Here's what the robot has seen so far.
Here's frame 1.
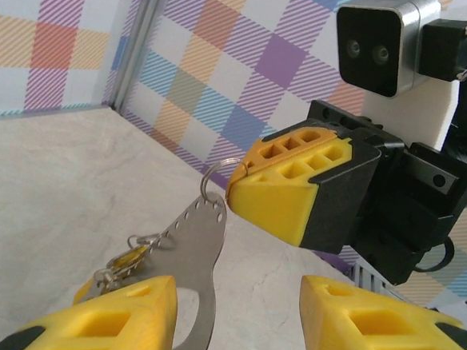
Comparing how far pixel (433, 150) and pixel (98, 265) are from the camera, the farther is pixel (98, 265).
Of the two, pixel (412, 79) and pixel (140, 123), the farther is pixel (140, 123).
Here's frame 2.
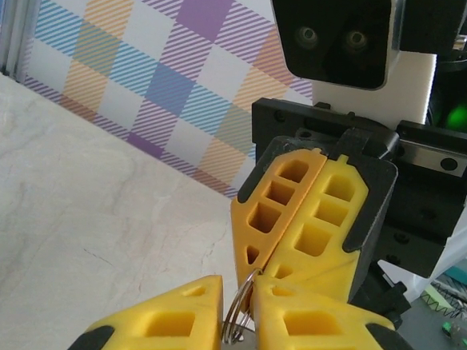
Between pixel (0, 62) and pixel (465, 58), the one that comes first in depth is pixel (465, 58).
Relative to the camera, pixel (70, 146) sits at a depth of 55.1 cm.
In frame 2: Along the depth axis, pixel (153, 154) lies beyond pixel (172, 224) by 22.9 cm.
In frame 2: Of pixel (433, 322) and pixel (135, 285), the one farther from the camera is pixel (433, 322).
